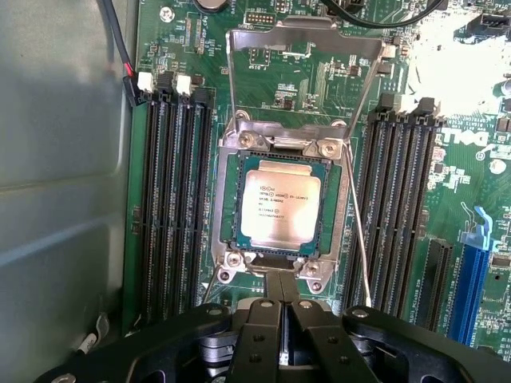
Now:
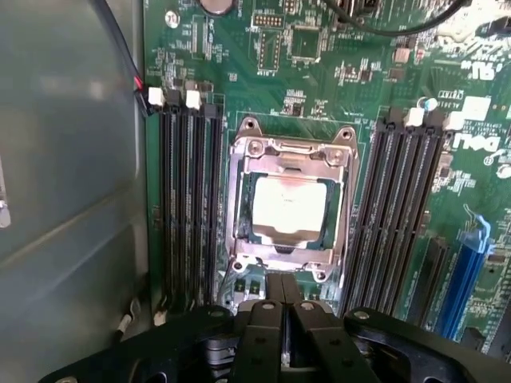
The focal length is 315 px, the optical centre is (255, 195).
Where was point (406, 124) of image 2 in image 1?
[398, 111]
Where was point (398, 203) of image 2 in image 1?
[395, 199]
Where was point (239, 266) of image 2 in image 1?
[226, 277]
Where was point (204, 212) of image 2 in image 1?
[188, 213]
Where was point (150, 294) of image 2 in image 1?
[121, 313]
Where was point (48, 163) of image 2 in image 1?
[20, 108]
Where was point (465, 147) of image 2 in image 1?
[456, 141]
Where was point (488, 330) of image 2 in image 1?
[503, 350]
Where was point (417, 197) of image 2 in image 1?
[414, 192]
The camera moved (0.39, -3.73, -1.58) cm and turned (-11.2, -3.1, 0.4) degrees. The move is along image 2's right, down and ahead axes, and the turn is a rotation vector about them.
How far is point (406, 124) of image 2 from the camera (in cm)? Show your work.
Match in image 1: (398, 111)
Lens distortion: small
Without the rotation = (398, 111) rotated by (11.2, 3.1, -0.4) degrees = (430, 36)
Disparity in y = 36 - 124 = -88 px
Pixels from centre = 36 - 195 = -159 px
Depth = (focal length * move down - pixels from centre * move ahead) / disparity = (315 * (-3.73) - (-159) * (-1.58)) / (-88) = (-1174.95 - 251.22) / (-88) = -1426.17 / (-88) = 16.2 cm
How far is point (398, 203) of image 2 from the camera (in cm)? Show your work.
Match in image 1: (395, 199)
Lens distortion: small
Without the rotation = (395, 199) rotated by (11.2, 3.1, -0.4) degrees = (418, 135)
Disparity in y = 135 - 203 = -68 px
Pixels from centre = 135 - 195 = -60 px
Depth = (focal length * move down - pixels from centre * move ahead) / disparity = (315 * (-3.73) - (-60) * (-1.58)) / (-68) = (-1174.95 - 94.8) / (-68) = -1269.75 / (-68) = 18.7 cm
